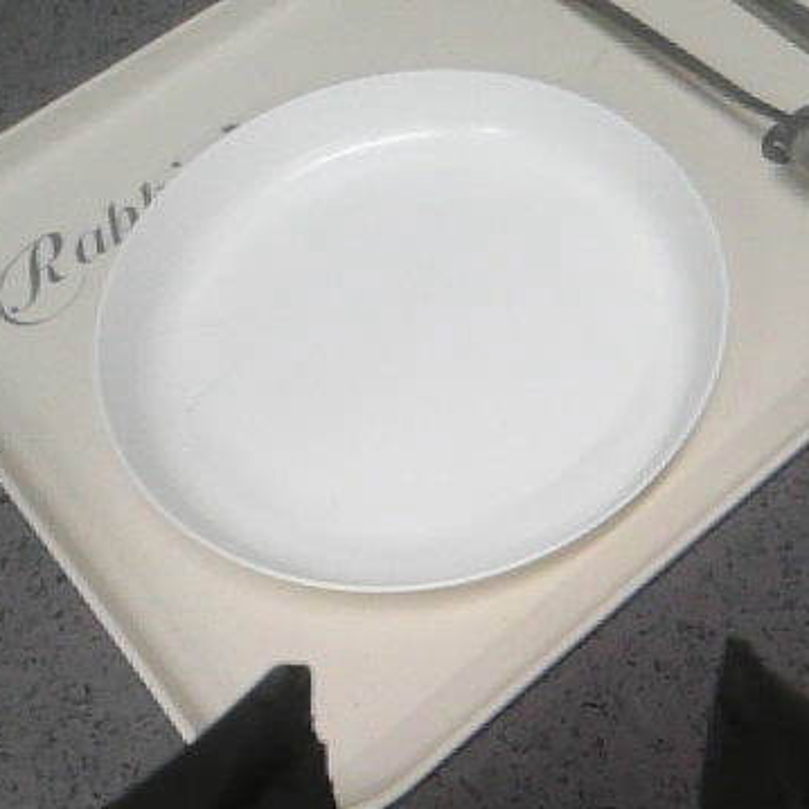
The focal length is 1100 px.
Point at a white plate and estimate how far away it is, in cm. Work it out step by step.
Location: (413, 325)
Edges: (98, 331), (724, 331)
Span in pixels = 724 - 98 = 626 px
True span ≈ 18.4 cm
Distance = focal length · true span / span in pixels = 1100 · 18.4 / 626 = 32.3 cm
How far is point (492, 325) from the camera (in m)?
0.336
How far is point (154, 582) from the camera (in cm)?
30.8
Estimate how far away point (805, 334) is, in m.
0.328
